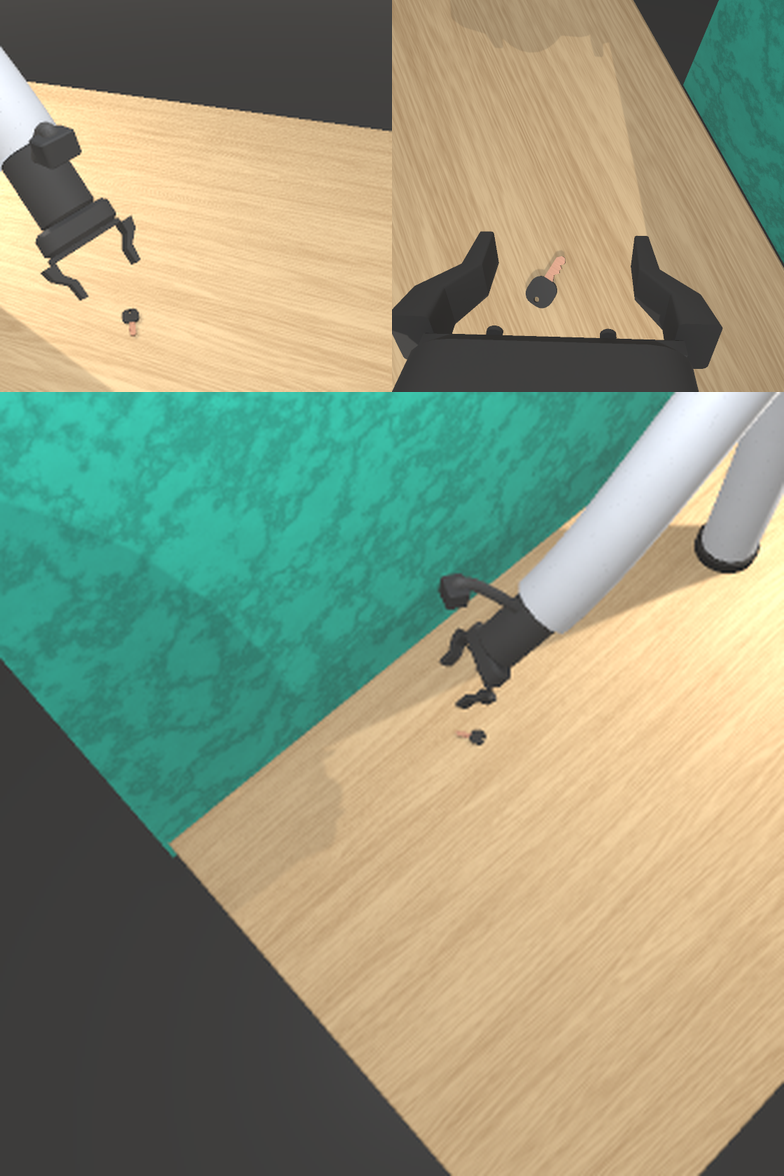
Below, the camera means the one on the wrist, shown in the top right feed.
> depth from camera for the spot at pixel (554,207)
Give it in inches. Answer in a sentence.
The spot at pixel (554,207) lies at roughly 10.6 in from the camera.
> The spot at pixel (635,71) closer than 20 in to the lens? Answer yes or no.
Yes.
> I need to know: is the spot at pixel (759,118) nearer the camera than the key at (545,285) is? Answer yes or no.
No.
> Depth reading at the spot at pixel (669,145) (inches)? Answer in a sentence.
From where the picture was taken, the spot at pixel (669,145) is about 10.7 in away.
> How far away from the viewer does the spot at pixel (699,34) sit (inches)? Answer in a sentence.
The camera's distance to the spot at pixel (699,34) comes out to 46.2 in.
> At what distance from the camera does the spot at pixel (514,101) appear (inches)? Answer in a sentence.
From the lens, the spot at pixel (514,101) is about 11.3 in away.
